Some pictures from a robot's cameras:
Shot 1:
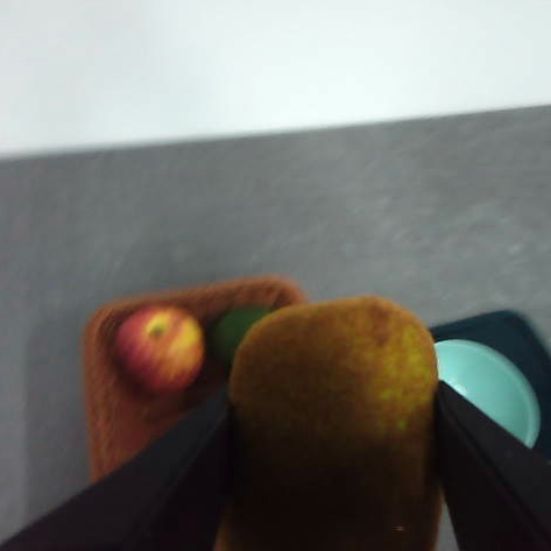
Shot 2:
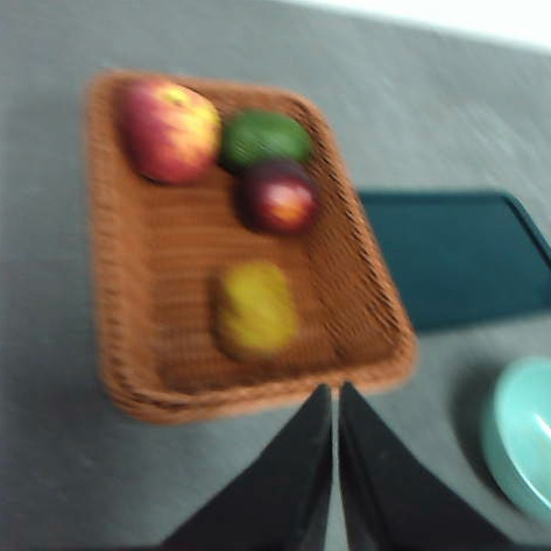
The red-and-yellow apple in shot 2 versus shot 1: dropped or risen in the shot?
risen

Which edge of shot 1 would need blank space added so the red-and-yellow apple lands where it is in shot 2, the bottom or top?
bottom

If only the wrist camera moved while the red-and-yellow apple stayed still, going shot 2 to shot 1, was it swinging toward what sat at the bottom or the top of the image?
the top

